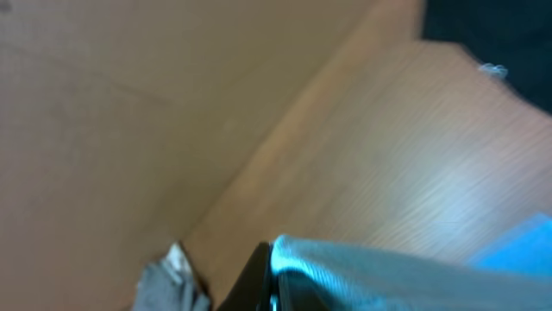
closer one? the spot at 219,193 / the cardboard wall located at 129,104
the cardboard wall located at 129,104
Does the gap between the lens and the spot at 256,197 exceed 38 centimetres?
yes
What is the Euclidean distance between the spot at 219,117 and the cardboard wall located at 129,104?
18.7 centimetres
Which of the spot at 222,37 and the spot at 219,117 is at the greater distance from the camera?
the spot at 219,117
The spot at 222,37 from the spot at 405,231, distance?
47.2 centimetres
Is the spot at 405,231 nearer the camera than the spot at 368,146, or is it the reverse?
the spot at 405,231
From where this photo was taken, how far away is the spot at 408,246?
46.5 centimetres
What's the spatial distance between the spot at 368,146 and the spot at 219,193?
45.7 centimetres
